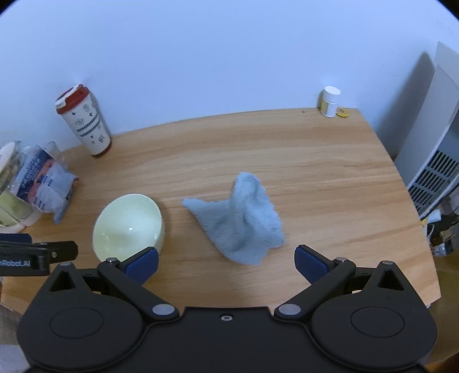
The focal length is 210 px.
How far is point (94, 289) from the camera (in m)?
0.074
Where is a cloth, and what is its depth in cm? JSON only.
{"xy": [239, 222], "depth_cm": 25.8}
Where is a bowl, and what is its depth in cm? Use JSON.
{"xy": [128, 227], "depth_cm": 28.1}
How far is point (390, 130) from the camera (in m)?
0.456
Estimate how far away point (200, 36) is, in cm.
28.8
